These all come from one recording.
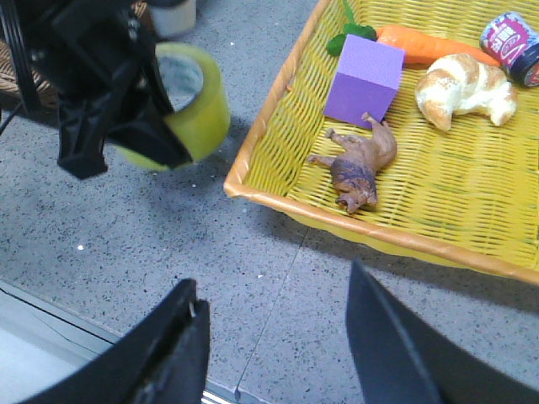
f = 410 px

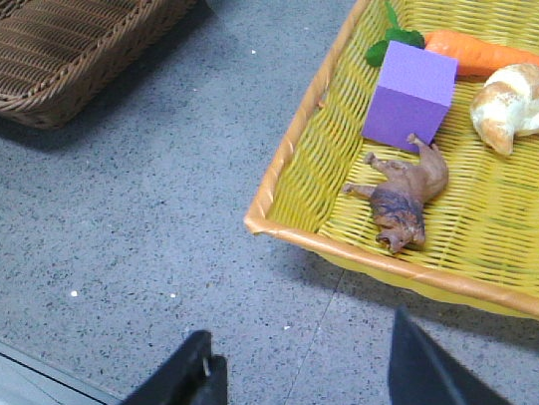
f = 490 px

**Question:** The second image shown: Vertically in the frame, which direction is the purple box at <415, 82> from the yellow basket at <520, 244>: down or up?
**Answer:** up

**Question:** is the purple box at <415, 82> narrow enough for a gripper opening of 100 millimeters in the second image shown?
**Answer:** Yes.

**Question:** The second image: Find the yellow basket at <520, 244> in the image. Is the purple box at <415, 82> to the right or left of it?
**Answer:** left

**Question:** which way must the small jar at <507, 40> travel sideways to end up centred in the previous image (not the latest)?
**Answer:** left

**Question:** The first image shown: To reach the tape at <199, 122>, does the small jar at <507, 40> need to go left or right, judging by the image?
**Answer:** left

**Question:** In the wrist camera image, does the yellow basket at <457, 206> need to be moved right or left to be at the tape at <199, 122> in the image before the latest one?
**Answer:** left

